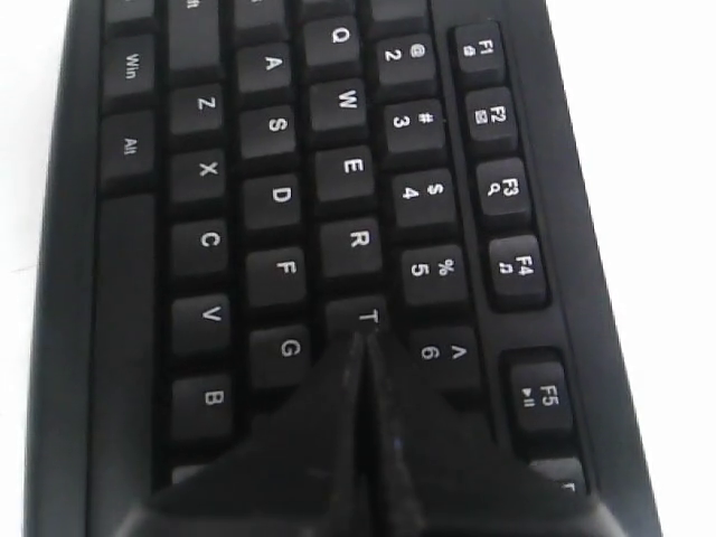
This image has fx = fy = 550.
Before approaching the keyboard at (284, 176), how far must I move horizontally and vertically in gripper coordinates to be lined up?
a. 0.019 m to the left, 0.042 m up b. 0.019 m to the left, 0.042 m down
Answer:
a
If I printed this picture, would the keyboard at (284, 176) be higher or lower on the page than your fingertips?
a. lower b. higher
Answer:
b
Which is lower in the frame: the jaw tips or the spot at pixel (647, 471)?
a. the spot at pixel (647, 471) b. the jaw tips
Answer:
a
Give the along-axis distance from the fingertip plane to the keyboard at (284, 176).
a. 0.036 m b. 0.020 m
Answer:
a
